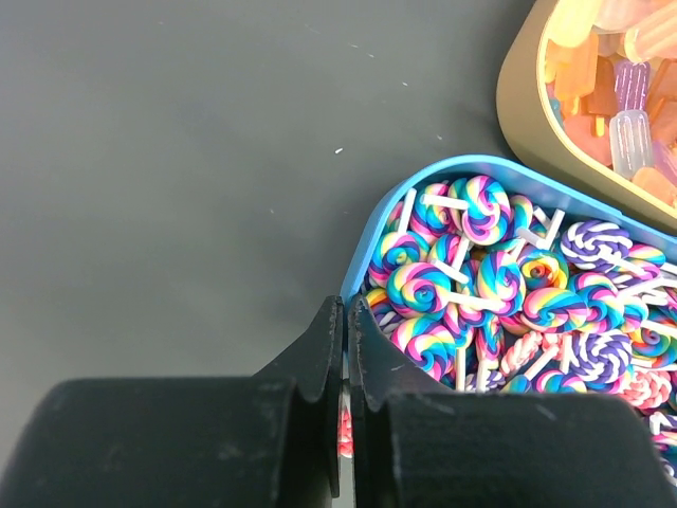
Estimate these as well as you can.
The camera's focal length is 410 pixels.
**Estimate the real-world distance between point (462, 188) and point (597, 288). No need to be exact. Say it as you would aloud.**
sixty-one millimetres

**Out of point (597, 288) and point (440, 69), which one is the farther away?**
point (440, 69)

**Which object has the greater depth, point (486, 177) or point (40, 295)?**
point (40, 295)

**Point (520, 20) from point (486, 177), distance? No need to be exact. Say it as you would aloud.**
eighty-five millimetres

**Please report the distance between the lens and point (520, 20). No need to be exact. Say it as you would aloud.**
one hundred seventy-nine millimetres

**is point (462, 188) more distant from the lens than point (376, 170)**
no

**Could you tell me how far apart point (376, 170) and point (440, 69) really are? No need to be exact. Say it as you would aloud.**
fifty-two millimetres

